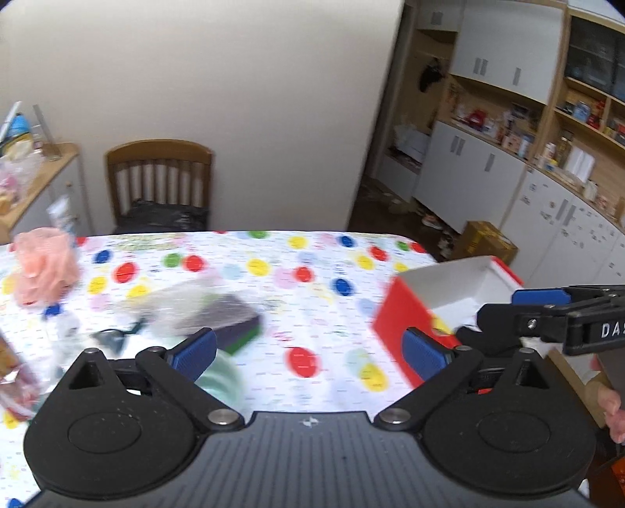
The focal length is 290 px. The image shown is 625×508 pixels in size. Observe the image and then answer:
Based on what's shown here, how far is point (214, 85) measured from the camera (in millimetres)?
926

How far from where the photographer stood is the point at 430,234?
251.4 cm

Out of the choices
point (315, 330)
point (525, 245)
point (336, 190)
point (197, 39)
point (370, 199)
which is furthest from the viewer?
point (370, 199)

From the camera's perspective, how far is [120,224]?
3.122 feet

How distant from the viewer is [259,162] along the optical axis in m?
1.20

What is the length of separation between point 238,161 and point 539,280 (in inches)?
78.05

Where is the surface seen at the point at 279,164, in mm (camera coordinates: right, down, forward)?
(-136, -423, 1239)

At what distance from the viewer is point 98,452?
3.7 centimetres

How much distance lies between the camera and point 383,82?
1.14 m

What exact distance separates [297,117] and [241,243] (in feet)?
2.65

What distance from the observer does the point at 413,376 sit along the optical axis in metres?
0.36

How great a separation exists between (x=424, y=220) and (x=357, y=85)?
5.856ft

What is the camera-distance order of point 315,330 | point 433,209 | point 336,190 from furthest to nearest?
point 433,209 > point 336,190 > point 315,330

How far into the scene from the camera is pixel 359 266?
576 millimetres

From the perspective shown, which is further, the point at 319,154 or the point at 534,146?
the point at 534,146

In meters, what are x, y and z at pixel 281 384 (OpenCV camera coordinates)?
(-0.036, 0.156, 0.343)

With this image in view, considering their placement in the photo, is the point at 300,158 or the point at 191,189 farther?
the point at 300,158

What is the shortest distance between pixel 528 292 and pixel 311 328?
0.30 metres

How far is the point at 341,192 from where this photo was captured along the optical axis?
1.45 meters

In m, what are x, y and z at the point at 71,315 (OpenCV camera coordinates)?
(-0.369, 0.085, 0.334)

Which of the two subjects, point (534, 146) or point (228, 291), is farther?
point (534, 146)

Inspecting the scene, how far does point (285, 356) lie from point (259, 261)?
20.9 cm

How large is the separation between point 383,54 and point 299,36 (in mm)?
402
